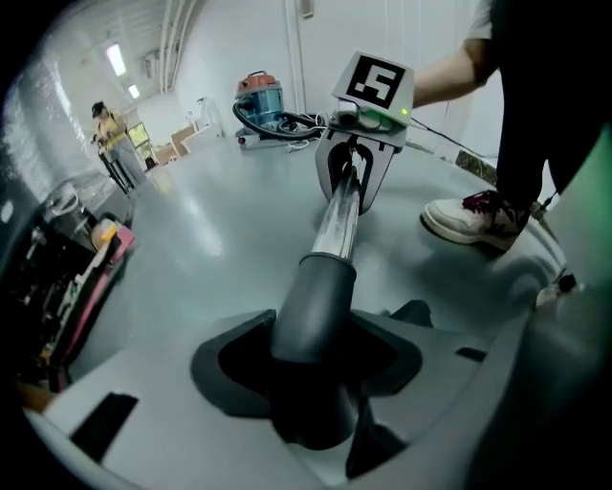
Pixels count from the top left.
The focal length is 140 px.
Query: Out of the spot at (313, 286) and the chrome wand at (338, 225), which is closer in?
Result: The spot at (313, 286).
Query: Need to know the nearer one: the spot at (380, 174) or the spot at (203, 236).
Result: The spot at (380, 174).
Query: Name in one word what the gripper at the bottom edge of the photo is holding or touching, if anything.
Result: Tube
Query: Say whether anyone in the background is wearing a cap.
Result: Yes, one person is.
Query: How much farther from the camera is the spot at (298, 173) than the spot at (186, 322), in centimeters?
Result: About 25.8 cm.
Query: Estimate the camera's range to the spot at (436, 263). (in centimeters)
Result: About 19.8 cm.
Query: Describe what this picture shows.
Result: A fisheye view of a room with a shiny grey-green floor, where grippers hold a metal tube with a dark plastic end, while a vacuum cleaner and a person in a cap are in the background.
